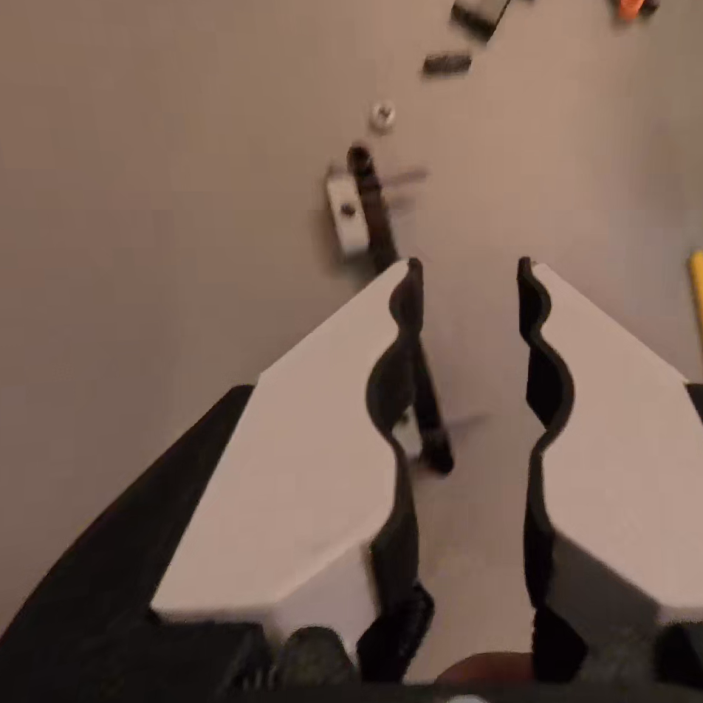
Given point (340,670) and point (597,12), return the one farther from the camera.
I think point (597,12).

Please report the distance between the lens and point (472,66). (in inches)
Looks like 7.9 inches.

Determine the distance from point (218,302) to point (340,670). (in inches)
About 6.0 inches.

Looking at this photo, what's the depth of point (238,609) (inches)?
The depth is 2.7 inches.

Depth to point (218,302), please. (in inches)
I'd estimate 7.9 inches.

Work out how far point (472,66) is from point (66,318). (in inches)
6.1 inches

